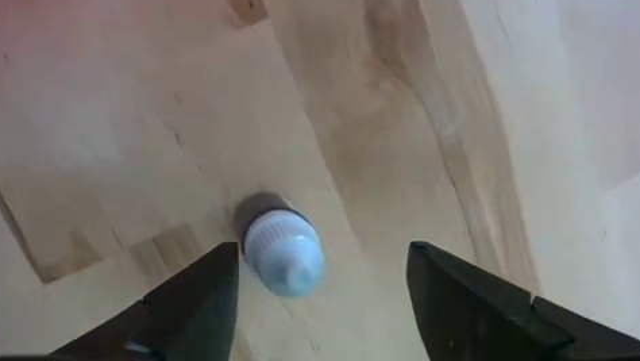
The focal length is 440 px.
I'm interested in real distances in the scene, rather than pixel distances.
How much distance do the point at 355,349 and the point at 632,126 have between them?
124 millimetres

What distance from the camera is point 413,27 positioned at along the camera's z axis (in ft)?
0.443

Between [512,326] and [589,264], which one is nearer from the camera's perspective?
[512,326]

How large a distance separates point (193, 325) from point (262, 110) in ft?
0.238

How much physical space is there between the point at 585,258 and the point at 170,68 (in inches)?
6.13

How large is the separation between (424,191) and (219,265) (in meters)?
0.078

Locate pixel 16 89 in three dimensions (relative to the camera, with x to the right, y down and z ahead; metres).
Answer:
(-0.078, -0.023, 0.108)

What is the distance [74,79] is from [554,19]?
0.479 ft

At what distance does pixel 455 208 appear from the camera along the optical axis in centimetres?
14.7

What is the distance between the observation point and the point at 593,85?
154mm

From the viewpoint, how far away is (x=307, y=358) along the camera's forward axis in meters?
0.140

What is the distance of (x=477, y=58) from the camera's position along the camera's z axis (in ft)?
0.465

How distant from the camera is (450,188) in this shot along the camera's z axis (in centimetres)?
14.6

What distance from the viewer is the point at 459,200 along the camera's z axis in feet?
0.483

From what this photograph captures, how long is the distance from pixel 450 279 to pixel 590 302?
11.6 cm

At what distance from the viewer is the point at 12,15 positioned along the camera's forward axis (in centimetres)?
10.6

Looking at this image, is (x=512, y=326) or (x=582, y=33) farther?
(x=582, y=33)

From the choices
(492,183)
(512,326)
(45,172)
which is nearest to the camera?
(512,326)

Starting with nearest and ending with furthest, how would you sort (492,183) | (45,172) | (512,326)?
(512,326)
(45,172)
(492,183)

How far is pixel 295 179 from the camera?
131mm

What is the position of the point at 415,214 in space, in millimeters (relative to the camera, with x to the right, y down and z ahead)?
(30, 11, 143)

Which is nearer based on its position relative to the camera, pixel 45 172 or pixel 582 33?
pixel 45 172

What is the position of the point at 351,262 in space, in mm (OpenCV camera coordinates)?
(10, 26, 140)
